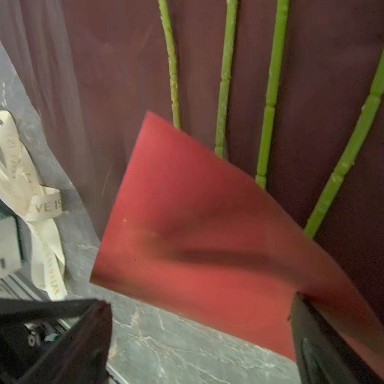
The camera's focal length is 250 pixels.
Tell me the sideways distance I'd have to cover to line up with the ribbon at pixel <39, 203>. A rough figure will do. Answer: That's 0.17 meters to the left.
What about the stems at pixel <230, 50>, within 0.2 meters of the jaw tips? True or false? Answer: true
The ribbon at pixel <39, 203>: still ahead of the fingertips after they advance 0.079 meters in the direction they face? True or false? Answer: true
